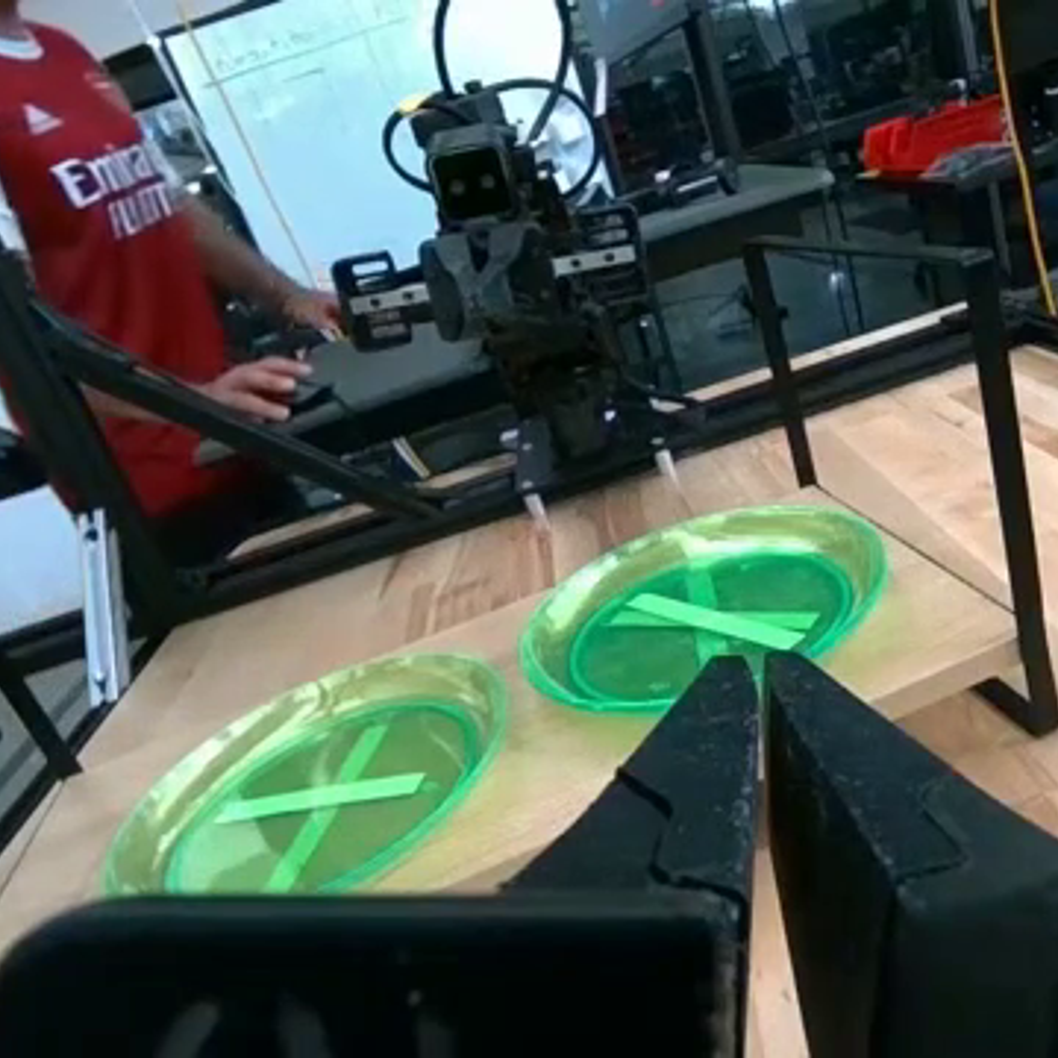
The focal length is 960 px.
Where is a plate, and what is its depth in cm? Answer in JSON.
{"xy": [753, 583], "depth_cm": 42.9}
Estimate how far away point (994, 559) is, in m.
0.484
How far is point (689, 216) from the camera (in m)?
1.073
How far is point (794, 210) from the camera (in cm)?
108.0
